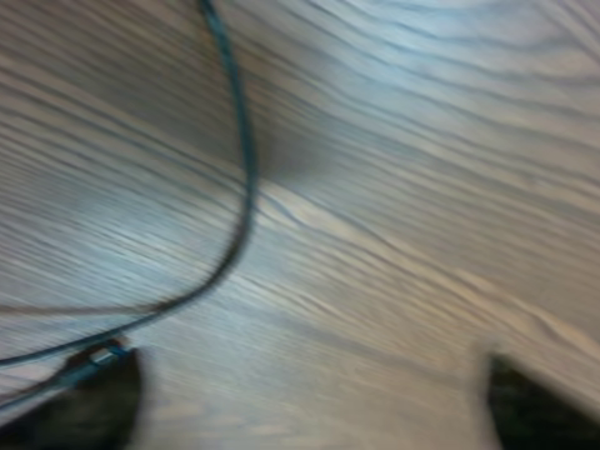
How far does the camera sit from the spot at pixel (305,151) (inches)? The spot at pixel (305,151) sits about 7.4 in away.
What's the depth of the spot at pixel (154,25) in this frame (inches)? Roughly 6.2 in from the viewpoint.
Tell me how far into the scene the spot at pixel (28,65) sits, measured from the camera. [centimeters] About 16.0 cm from the camera.
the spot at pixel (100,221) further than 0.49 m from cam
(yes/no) No.
